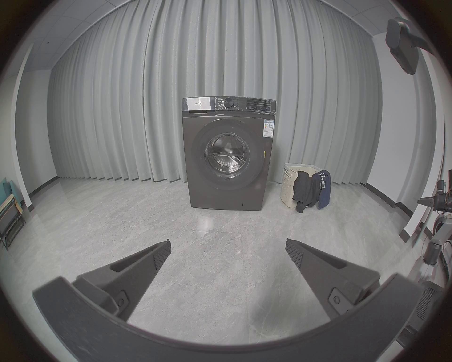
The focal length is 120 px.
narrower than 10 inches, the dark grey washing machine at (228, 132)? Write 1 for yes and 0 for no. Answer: 0
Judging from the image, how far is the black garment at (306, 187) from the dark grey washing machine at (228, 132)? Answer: 29.2 inches
